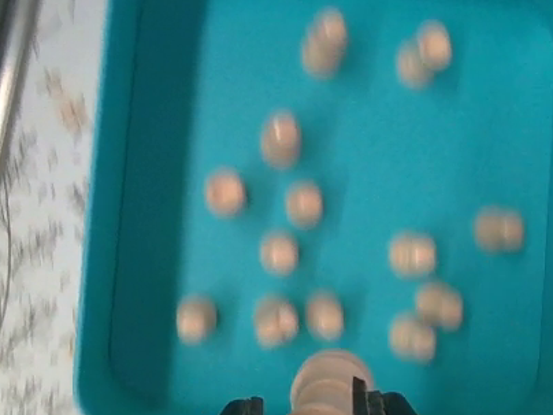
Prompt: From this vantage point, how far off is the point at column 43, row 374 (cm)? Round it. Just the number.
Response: 24

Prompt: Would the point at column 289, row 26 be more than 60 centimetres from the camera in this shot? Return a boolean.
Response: False

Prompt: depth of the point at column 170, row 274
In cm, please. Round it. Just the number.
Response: 25

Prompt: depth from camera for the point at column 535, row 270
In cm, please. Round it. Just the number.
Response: 25

